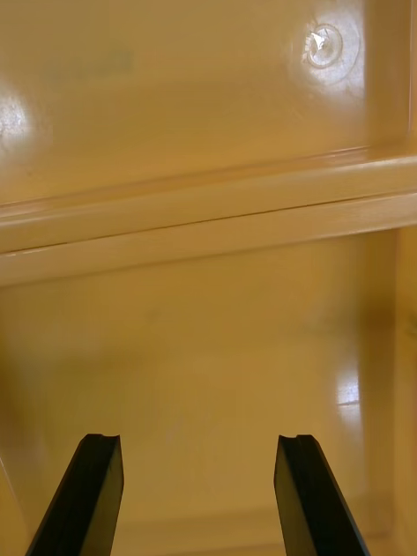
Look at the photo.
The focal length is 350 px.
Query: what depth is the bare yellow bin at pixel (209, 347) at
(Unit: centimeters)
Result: 23.9 cm
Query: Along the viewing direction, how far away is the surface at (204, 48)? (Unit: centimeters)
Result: 18.6 cm
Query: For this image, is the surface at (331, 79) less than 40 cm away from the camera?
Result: yes
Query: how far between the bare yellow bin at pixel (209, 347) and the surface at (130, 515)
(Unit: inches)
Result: 6.6 in
